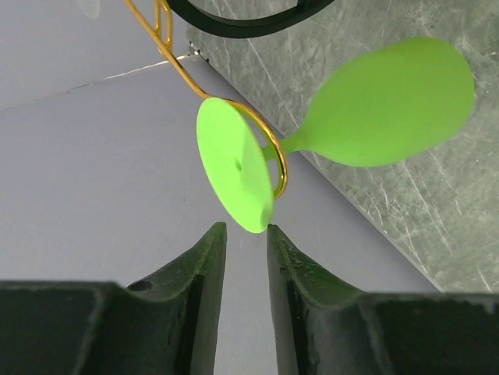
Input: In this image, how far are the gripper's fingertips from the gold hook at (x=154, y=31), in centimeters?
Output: 13.8
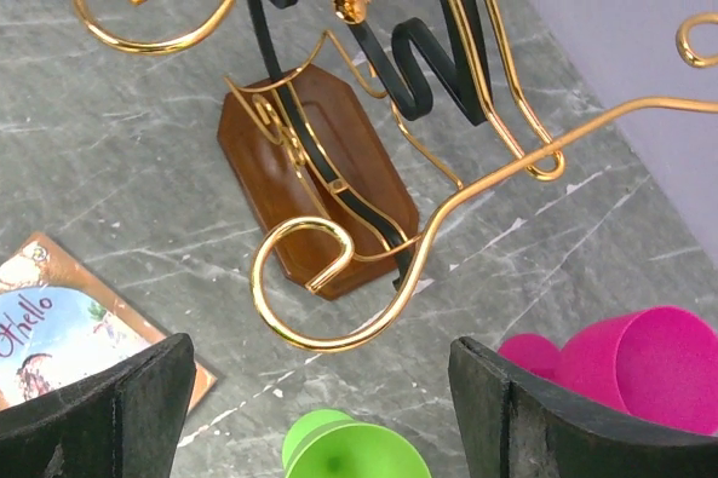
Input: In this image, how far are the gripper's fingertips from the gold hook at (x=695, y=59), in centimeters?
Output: 20.1
